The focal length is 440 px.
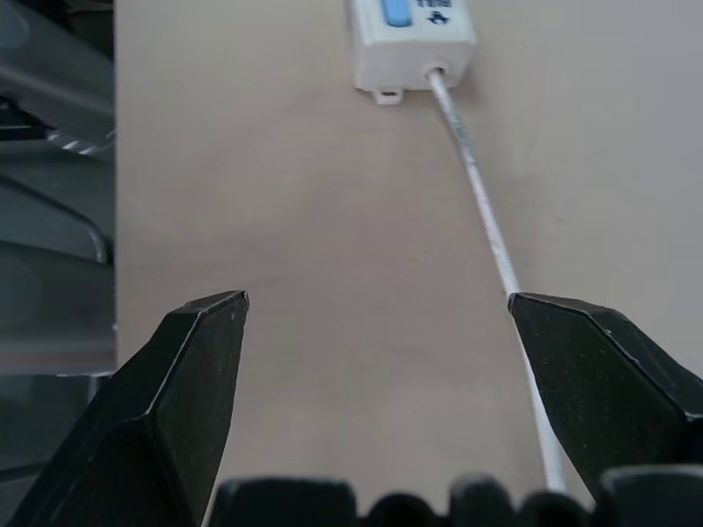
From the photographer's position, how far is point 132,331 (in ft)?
0.58

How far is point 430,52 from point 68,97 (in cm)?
38.6

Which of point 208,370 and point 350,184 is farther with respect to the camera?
point 350,184

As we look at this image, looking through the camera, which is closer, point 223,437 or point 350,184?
point 223,437

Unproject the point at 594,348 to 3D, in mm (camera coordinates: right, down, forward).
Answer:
(42, 14, 72)

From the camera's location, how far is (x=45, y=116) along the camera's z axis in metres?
0.43

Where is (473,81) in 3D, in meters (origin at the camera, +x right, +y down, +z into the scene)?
(0.073, -0.104, 0.246)

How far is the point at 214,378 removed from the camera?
0.259 feet

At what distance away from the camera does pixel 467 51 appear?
216 millimetres

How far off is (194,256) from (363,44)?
5.11 inches

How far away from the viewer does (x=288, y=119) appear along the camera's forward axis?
8.87 inches

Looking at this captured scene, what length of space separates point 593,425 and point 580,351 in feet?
0.04

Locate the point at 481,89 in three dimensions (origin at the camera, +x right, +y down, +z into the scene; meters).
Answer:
(0.077, -0.099, 0.245)

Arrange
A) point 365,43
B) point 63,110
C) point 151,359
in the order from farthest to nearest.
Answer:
point 63,110 > point 365,43 > point 151,359

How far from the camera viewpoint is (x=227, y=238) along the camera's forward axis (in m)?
0.20

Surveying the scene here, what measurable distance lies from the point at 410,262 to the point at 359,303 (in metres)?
0.03

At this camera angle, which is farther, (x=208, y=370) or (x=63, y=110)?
(x=63, y=110)

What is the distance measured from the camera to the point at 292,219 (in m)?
0.21

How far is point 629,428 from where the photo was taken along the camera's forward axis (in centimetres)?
6.5

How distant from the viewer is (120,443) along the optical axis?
0.182 ft

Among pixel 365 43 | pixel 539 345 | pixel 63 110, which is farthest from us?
pixel 63 110

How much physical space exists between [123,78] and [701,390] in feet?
0.85

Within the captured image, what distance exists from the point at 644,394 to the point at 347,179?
6.79 inches
